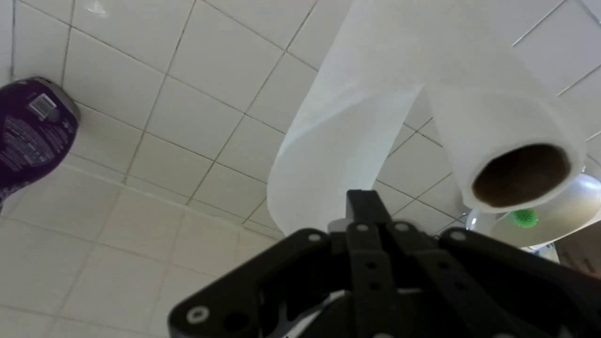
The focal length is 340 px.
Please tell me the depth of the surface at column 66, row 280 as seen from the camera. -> approximately 48.7 centimeters
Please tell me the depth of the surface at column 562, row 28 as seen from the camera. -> approximately 38.8 centimeters
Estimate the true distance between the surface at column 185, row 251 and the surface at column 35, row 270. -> approximately 20.3 centimeters
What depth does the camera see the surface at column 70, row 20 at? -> approximately 39.3 centimeters
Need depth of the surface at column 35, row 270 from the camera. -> approximately 47.6 centimeters
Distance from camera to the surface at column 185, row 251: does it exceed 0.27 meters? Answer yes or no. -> yes
